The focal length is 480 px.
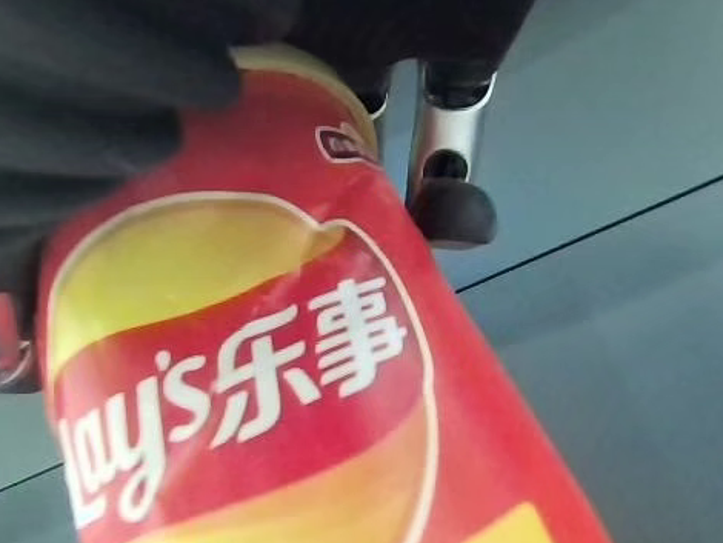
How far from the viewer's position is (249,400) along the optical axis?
0.06 m

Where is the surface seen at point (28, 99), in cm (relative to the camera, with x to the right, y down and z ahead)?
(-3.4, -1.8, 4.7)

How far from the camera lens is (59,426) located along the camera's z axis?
0.208ft

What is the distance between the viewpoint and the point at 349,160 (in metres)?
0.07

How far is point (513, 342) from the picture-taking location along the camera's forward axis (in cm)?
26.8

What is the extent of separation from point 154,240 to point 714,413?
0.27m

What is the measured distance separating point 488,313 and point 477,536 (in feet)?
0.73

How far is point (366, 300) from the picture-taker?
0.07m

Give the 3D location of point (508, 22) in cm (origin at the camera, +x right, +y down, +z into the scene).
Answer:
(2.2, -3.8, 7.6)

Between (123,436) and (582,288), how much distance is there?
0.25m

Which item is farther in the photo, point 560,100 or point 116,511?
point 560,100

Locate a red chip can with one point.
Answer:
[291, 448]

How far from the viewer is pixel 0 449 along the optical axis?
0.36 metres

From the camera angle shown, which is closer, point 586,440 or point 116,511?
point 116,511

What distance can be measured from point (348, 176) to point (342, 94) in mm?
20

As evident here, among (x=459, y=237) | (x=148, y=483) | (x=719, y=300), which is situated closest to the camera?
(x=148, y=483)

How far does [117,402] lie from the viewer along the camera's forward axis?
60 mm

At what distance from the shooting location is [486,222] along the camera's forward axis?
0.12 meters
